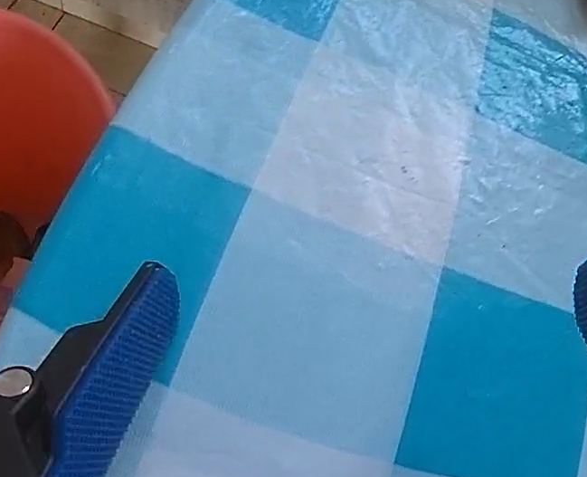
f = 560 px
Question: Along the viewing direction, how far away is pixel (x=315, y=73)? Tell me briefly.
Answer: Roughly 0.165 metres.

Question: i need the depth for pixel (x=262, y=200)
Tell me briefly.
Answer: About 0.147 metres.

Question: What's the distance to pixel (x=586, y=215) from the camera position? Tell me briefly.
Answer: About 0.168 metres from the camera.

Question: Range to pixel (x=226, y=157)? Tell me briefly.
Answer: Its depth is about 0.149 metres.

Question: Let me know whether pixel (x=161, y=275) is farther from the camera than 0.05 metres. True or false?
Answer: True

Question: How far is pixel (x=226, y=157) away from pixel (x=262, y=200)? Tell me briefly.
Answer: Somewhere around 0.015 metres.

